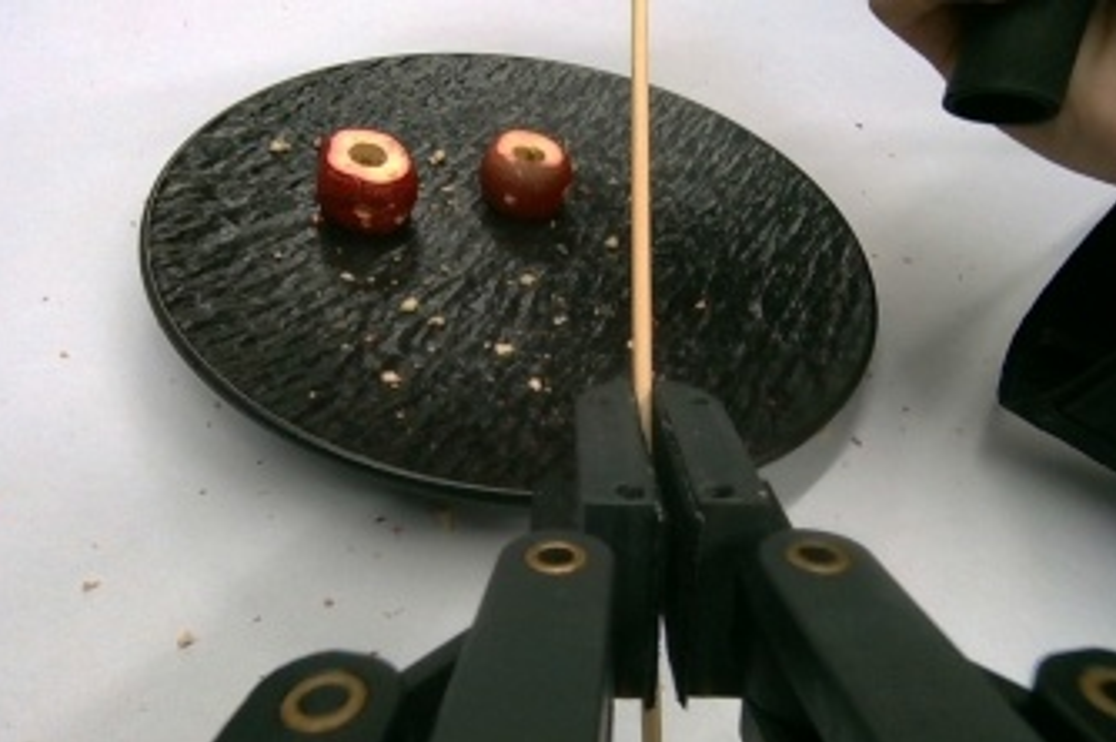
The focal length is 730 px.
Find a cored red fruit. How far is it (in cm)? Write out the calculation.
Position in the image: (365, 158)
Edge pixels: (367, 132), (367, 232)
Size in pixels = 232 - 132 = 100 px
True size ≈ 3.0 cm
Depth = focal length · true size / size in pixels = 730 · 3.0 / 100 = 21.9 cm
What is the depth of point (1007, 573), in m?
0.180
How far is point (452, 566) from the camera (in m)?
0.160
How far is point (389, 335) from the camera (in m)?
0.187
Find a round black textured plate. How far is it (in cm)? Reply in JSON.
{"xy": [409, 345], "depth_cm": 18.6}
